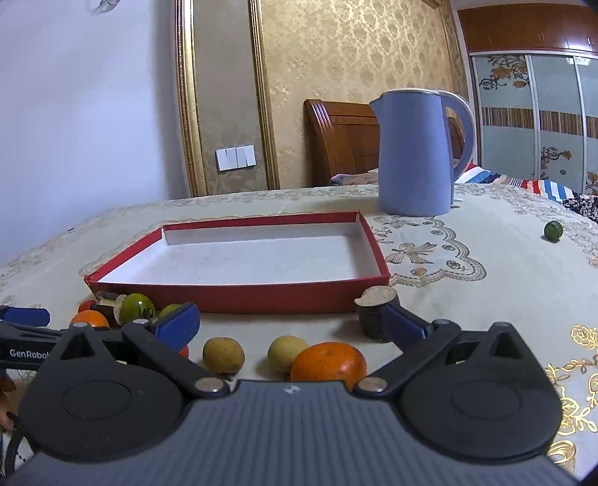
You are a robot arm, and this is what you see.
Measured from the camera, the tall blue plastic kettle at (417,153) is 17.3 inches away.
The spot at pixel (484,92) sits deeper in the scene than the spot at pixel (327,150), by 47.6 inches.
Comparing how far the spot at pixel (482,180) and the spot at pixel (58,166) are from the camera, the farther is the spot at pixel (482,180).
Comparing the spot at pixel (265,347) and the spot at pixel (182,298), the smaller distance from the camera belongs to the spot at pixel (265,347).
